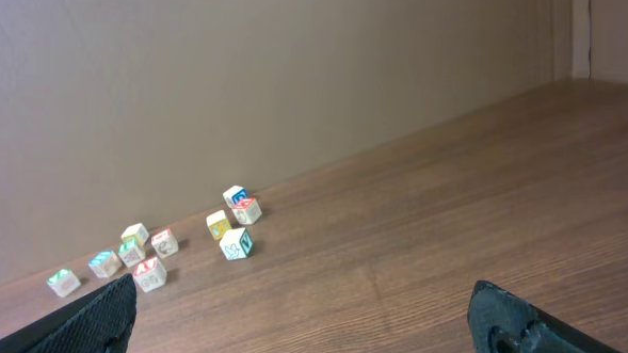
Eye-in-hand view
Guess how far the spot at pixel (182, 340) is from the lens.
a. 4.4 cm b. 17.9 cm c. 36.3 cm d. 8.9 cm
c.
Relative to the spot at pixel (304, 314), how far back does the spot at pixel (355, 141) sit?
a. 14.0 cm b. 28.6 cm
b.
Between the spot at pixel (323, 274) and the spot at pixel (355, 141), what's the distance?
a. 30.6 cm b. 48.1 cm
a.
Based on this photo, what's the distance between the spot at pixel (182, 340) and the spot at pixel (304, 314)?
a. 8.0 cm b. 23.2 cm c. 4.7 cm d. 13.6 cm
d.
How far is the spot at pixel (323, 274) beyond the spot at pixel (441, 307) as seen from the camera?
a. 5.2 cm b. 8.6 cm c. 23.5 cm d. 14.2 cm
b.
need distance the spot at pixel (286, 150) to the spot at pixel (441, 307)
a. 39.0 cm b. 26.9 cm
a.
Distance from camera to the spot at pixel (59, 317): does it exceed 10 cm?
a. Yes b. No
b.
